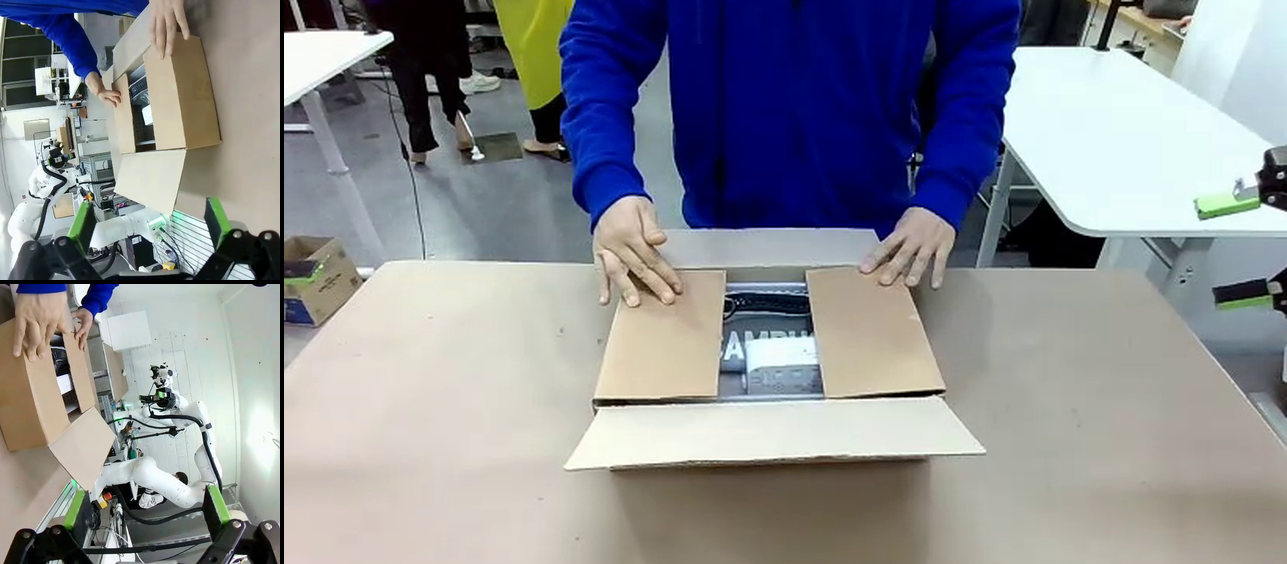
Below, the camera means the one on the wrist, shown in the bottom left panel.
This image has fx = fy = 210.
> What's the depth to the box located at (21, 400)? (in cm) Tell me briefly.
Relative to the camera, the box located at (21, 400) sits at a depth of 34 cm.
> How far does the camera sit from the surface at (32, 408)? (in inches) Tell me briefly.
The camera is separated from the surface at (32, 408) by 14 in.
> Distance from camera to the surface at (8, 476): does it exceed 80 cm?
Nope.
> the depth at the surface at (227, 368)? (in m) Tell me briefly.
Along the camera's viewing axis, the surface at (227, 368) is 3.14 m out.
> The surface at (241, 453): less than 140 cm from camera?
Nope.
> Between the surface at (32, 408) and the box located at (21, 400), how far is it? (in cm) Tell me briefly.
Between the box located at (21, 400) and the surface at (32, 408), the distance is 3 cm.
